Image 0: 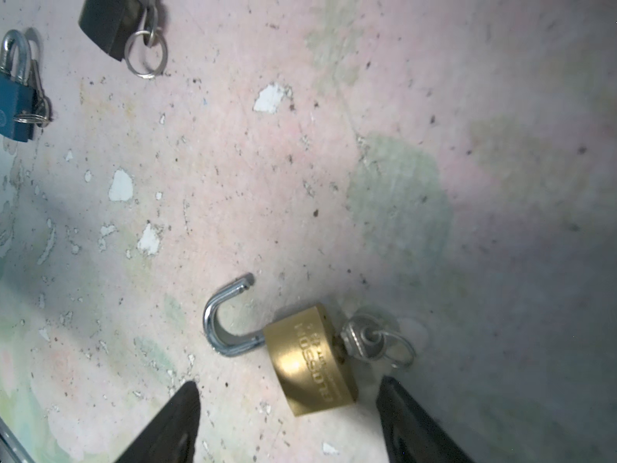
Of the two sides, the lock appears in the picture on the left.
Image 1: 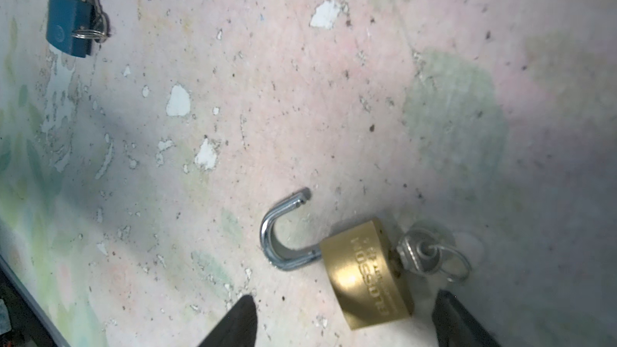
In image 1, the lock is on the left.
